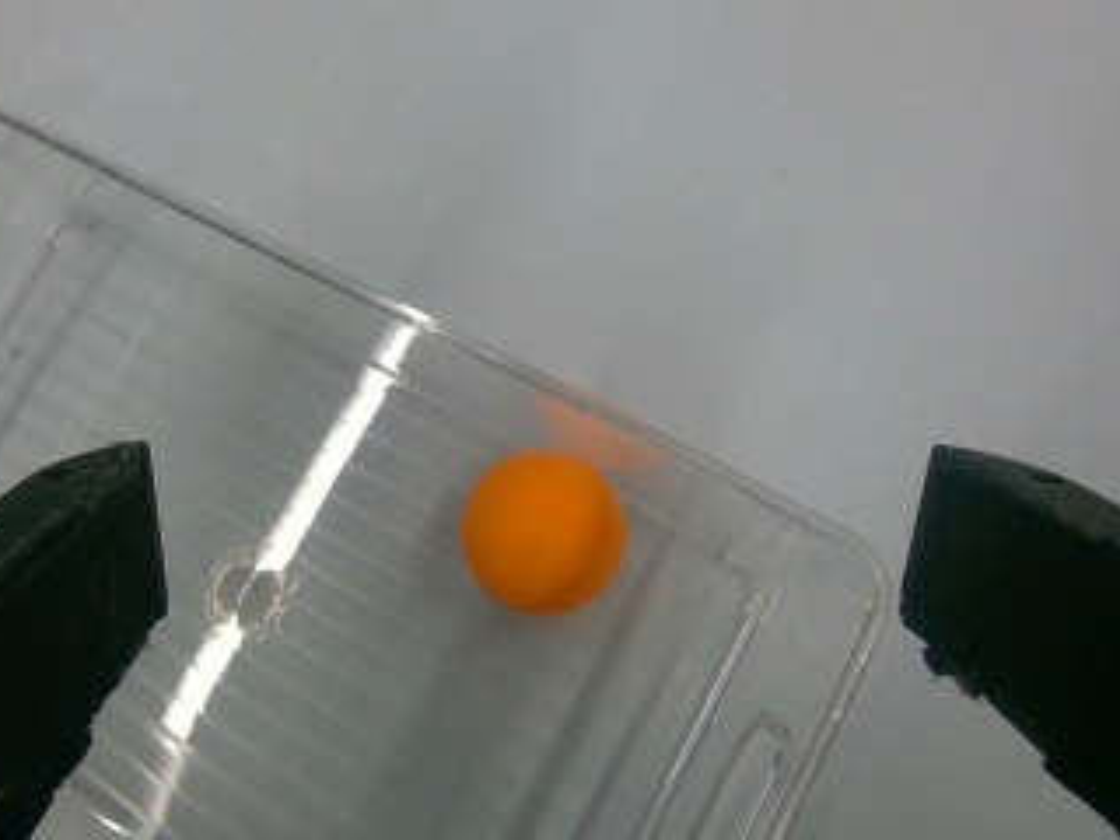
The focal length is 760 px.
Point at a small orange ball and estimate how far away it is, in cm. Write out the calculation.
Pixel: (544, 516)
Edge pixels: (463, 533), (624, 533)
Size in pixels = 624 - 463 = 161 px
Actual size ≈ 3.8 cm
Depth = focal length × actual size / size in pixels = 760 × 3.8 / 161 = 17.9 cm
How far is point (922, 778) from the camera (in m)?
0.185
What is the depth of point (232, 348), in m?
0.235
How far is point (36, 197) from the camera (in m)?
0.258
